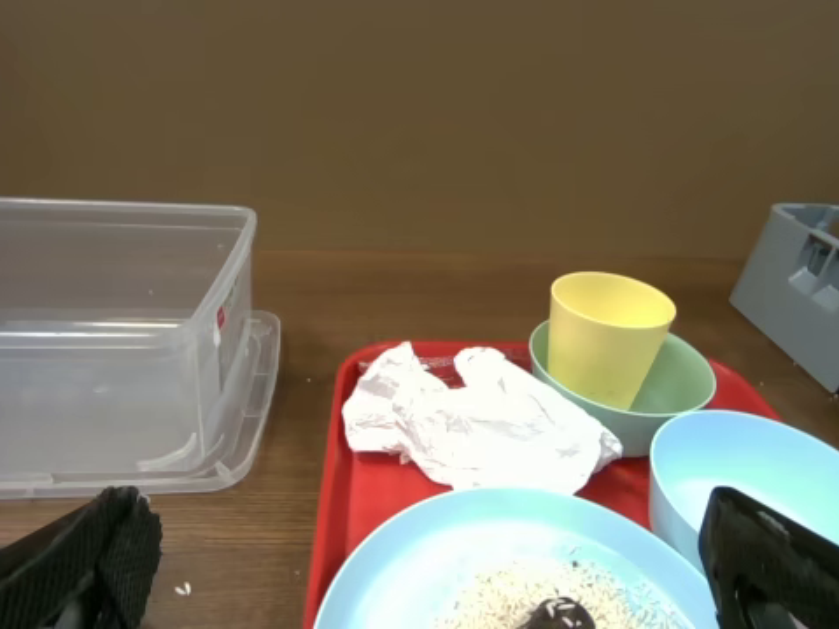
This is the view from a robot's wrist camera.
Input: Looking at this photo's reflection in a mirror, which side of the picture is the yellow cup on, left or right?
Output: left
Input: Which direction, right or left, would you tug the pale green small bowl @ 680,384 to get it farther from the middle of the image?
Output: right
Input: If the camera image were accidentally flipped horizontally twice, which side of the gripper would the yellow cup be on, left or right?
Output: right
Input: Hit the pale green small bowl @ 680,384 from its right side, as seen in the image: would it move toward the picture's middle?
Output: yes
